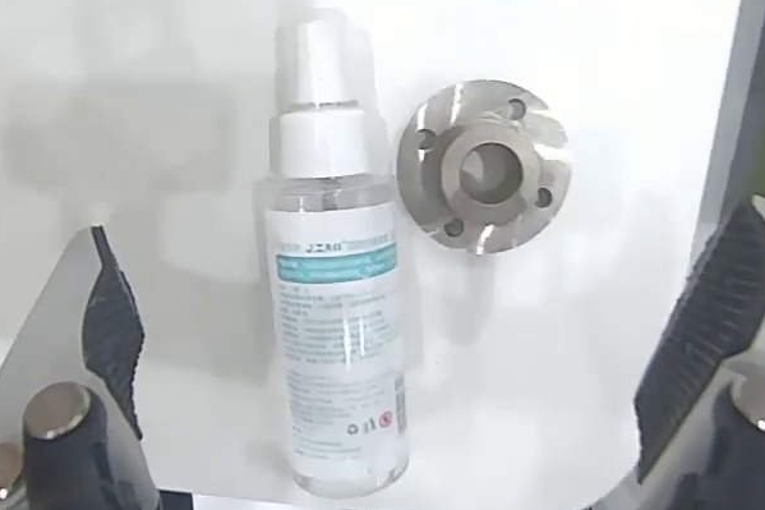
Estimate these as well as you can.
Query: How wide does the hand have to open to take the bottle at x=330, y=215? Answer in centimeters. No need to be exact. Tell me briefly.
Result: The bottle at x=330, y=215 has a width of 4 centimeters.
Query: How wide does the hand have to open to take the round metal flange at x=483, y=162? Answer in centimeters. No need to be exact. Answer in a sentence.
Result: The round metal flange at x=483, y=162 has a width of 6 centimeters.
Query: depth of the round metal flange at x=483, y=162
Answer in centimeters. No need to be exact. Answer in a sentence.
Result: The round metal flange at x=483, y=162 sits 19 centimeters from the camera.
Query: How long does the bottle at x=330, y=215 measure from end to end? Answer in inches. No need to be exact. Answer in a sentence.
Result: In real life, the bottle at x=330, y=215 is about 6 inches long.
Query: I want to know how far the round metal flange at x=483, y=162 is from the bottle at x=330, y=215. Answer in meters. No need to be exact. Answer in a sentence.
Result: The 3D distance between the round metal flange at x=483, y=162 and the bottle at x=330, y=215 comes to 0.05 meters.
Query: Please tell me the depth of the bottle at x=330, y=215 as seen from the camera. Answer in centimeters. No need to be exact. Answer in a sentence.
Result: The camera is separated from the bottle at x=330, y=215 by 17 centimeters.
